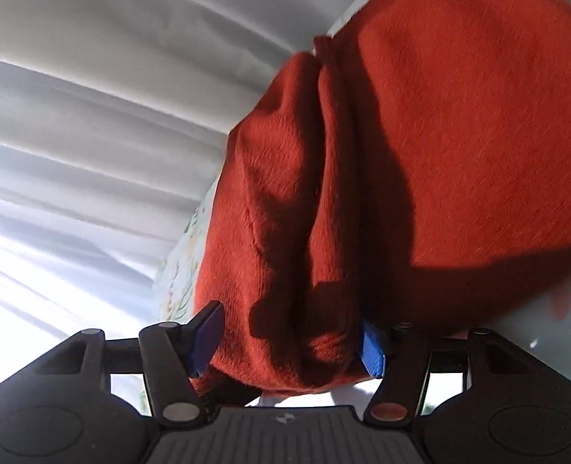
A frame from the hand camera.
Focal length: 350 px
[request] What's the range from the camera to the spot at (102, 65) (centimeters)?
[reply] 34.3 centimetres.
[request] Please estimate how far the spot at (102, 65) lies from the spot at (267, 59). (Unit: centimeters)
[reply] 20.6 centimetres.
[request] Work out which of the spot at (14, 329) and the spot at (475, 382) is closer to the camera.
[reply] The spot at (475, 382).
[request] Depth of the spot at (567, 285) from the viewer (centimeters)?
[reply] 9.0 centimetres.
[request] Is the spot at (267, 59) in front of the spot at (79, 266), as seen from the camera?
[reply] Yes.
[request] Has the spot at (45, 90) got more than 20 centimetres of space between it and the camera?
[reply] Yes.
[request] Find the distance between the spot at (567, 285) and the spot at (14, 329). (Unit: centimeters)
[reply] 104.5 centimetres.
